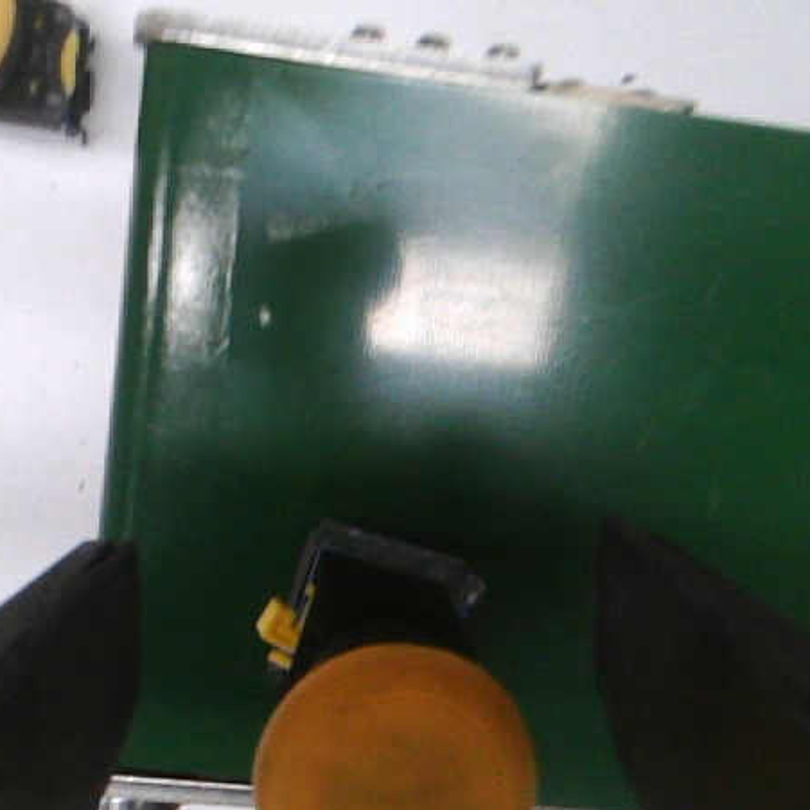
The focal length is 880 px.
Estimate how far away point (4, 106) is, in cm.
20.8
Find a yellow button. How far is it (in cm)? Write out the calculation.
Location: (396, 755)
Opposite edges: (257, 753), (532, 753)
Size in pixels = 532 - 257 = 275 px
True size ≈ 3.5 cm
Distance from the camera = focal length × true size / size in pixels = 880 × 3.5 / 275 = 11.2 cm
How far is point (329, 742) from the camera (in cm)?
11.0
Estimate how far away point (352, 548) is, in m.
0.185
